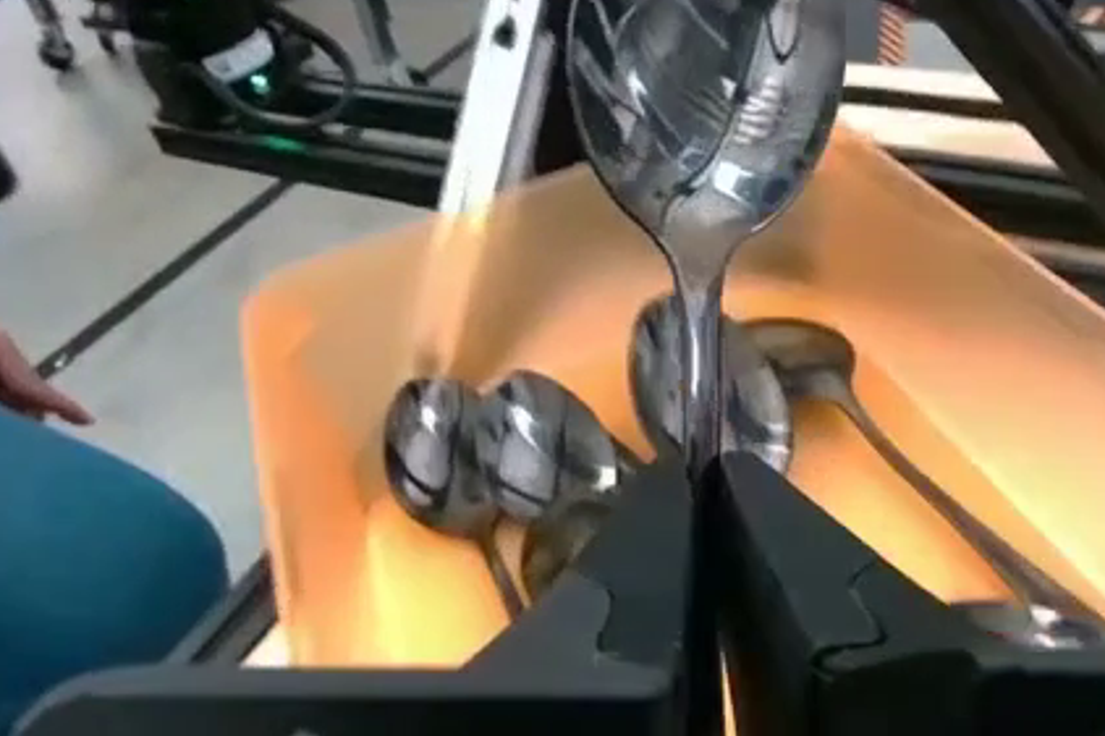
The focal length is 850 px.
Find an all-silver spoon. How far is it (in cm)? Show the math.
Pixel: (703, 48)
Edges: (590, 157), (818, 157)
Size in the image = 818 - 590 = 228 px
Actual size: about 2.9 cm
Depth = focal length * actual size / size in the image = 850 * 2.9 / 228 = 10.8 cm
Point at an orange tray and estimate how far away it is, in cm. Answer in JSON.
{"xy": [1014, 402], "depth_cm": 23.5}
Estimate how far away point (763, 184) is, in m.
0.106
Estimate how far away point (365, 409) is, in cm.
25.8
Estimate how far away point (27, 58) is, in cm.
297.1
